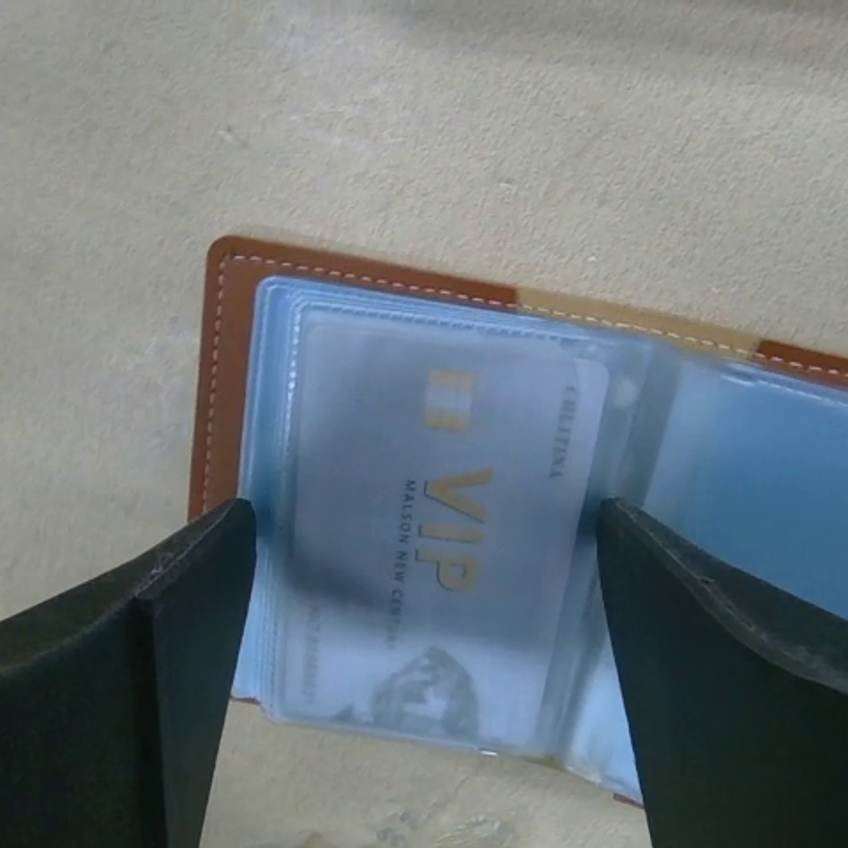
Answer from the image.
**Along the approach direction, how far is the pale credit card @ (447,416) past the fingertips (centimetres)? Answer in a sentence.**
The approach depth from the fingertips to the pale credit card is about 0.9 centimeters.

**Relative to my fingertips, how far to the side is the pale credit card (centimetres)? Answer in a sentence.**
To be in line with the pale credit card, the fingertips should slide 0.4 centimeters to the right.

